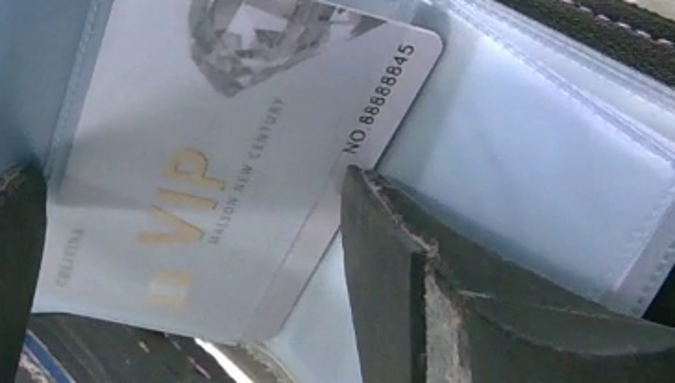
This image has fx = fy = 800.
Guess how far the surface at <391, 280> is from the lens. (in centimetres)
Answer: 10.9 centimetres
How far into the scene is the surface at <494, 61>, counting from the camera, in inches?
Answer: 5.1 inches
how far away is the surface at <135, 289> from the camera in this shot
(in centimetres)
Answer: 16.3 centimetres
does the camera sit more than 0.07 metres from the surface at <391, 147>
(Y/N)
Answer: Y
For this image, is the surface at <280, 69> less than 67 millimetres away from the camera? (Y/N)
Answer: N
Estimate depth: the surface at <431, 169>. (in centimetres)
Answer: 14.0 centimetres
